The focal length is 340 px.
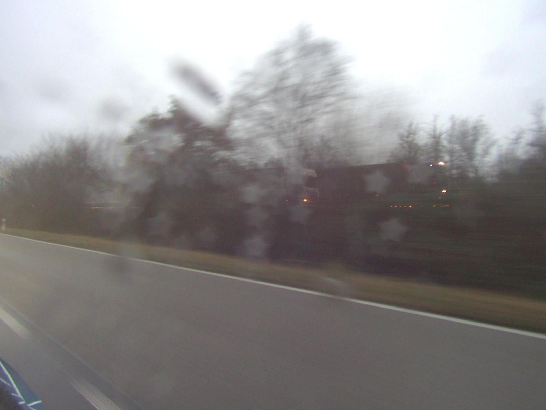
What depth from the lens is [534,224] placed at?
862 centimetres

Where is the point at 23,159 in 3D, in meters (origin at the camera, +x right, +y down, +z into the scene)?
(-29.40, -5.19, 40.46)

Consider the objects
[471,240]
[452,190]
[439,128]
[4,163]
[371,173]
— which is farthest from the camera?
[4,163]

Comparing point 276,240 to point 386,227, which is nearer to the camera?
point 386,227

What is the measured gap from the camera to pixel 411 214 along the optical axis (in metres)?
10.4

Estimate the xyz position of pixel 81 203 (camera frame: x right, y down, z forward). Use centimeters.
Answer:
(-1571, -14, 2818)

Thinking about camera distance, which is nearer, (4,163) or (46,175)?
(46,175)

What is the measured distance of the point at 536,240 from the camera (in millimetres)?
6909

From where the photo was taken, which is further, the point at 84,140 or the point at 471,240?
the point at 84,140

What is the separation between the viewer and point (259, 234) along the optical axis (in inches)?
550

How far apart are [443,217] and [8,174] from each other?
161 feet

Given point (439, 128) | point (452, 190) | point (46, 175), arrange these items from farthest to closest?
1. point (46, 175)
2. point (439, 128)
3. point (452, 190)

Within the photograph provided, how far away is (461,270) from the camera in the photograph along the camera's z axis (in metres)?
8.49

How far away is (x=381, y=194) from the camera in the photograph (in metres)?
9.69

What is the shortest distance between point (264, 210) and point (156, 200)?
26.7ft

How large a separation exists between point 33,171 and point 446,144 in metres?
40.6

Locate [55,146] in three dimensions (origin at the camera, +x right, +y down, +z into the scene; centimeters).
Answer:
(-1967, -517, 3101)

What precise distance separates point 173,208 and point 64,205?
55.5 ft

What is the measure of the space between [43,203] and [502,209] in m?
36.7

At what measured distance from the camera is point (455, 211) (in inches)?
346

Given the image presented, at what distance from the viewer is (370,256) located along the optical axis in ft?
33.1

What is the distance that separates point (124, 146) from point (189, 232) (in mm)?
14428

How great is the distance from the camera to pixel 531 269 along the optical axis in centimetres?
713
